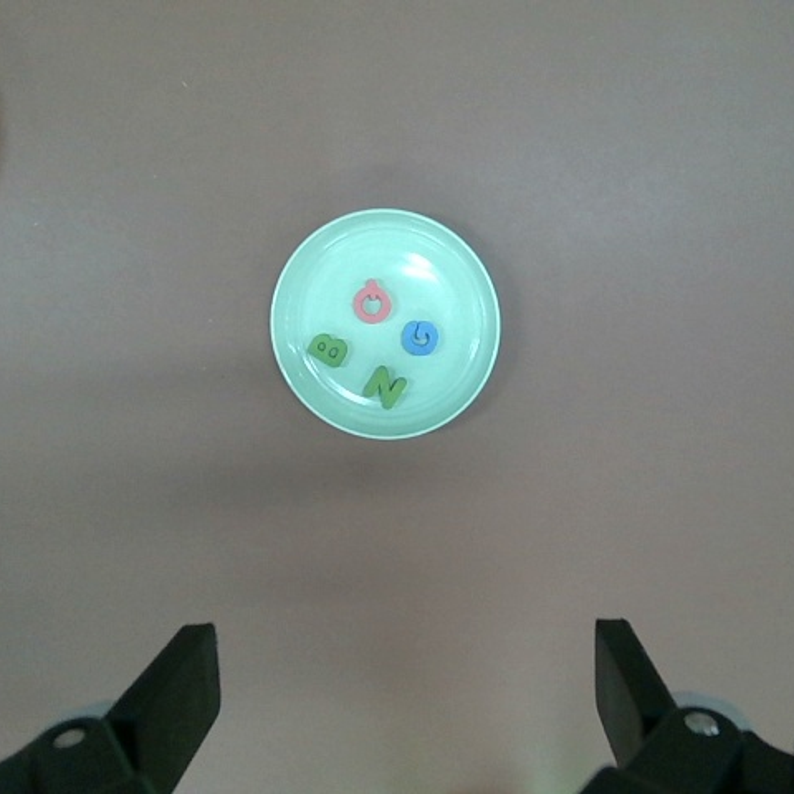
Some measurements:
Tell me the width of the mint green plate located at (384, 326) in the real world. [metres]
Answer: 0.199 m.
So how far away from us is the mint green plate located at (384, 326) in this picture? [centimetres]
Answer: 57.2 cm.
